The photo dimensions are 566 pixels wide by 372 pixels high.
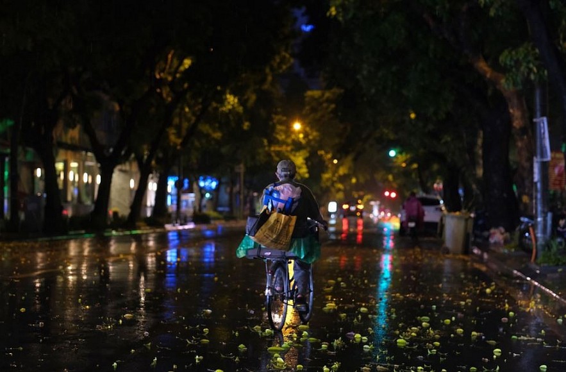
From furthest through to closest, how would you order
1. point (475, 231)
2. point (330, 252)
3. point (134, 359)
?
point (475, 231) > point (330, 252) > point (134, 359)

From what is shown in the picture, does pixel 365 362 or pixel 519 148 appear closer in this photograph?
pixel 365 362

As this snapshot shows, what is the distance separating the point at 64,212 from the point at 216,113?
10240 mm

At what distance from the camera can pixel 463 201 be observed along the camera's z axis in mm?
53219

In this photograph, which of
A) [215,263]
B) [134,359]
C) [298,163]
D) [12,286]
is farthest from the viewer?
[298,163]

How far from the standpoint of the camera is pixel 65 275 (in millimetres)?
17594

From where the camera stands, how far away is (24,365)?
27.5 feet

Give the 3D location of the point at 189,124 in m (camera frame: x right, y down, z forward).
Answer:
(-5.33, -3.49, 51.66)

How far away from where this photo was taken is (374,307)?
527 inches

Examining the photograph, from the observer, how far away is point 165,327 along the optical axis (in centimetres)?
1092

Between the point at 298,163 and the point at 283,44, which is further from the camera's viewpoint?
the point at 298,163

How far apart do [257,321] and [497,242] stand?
1962 cm

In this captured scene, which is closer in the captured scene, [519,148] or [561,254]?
[561,254]

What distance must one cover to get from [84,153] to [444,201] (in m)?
24.0

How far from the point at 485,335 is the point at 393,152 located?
138ft

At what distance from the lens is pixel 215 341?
10000mm

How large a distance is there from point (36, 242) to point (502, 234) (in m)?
16.0

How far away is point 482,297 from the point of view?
50.4 feet

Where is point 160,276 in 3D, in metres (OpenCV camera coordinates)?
(-2.38, 1.76, 17.64)

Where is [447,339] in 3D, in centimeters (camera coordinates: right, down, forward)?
(191, 179, 1055)

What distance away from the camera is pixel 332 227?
177 feet

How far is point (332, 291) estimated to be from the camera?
50.9 feet

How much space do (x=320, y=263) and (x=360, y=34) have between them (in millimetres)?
10895
